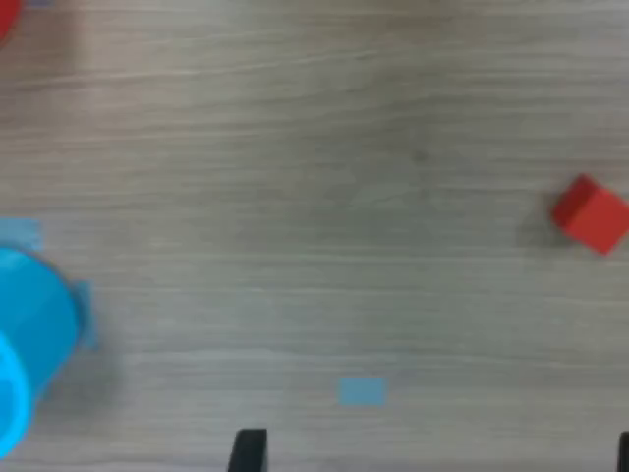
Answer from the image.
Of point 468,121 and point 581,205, point 581,205 is higher.
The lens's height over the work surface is thirty centimetres.
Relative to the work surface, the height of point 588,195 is two centimetres.
